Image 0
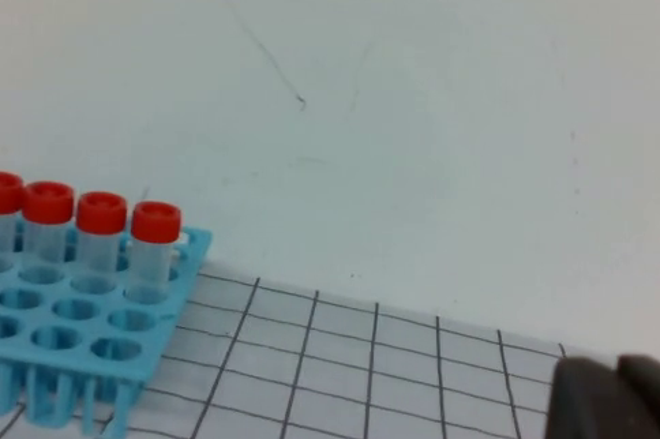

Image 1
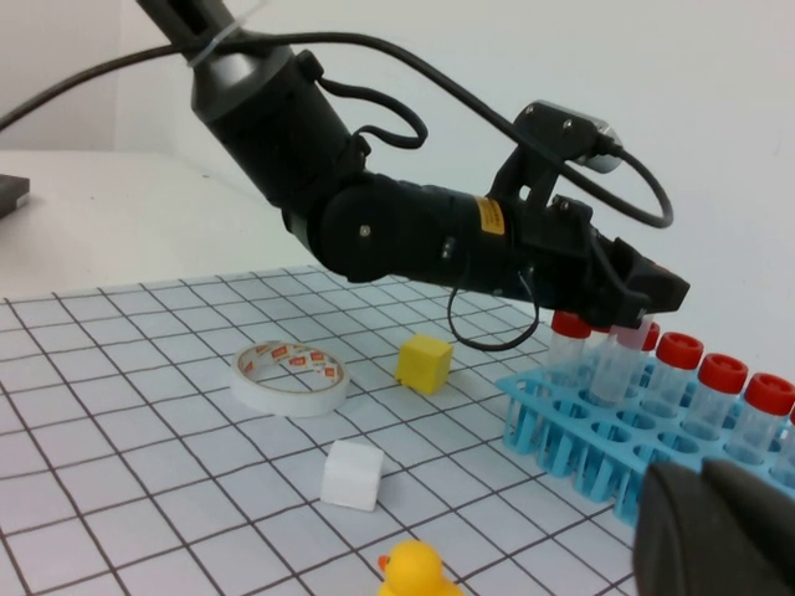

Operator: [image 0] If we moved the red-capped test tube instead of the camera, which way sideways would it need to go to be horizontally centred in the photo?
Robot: Right.
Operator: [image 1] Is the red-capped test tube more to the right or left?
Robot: Right.
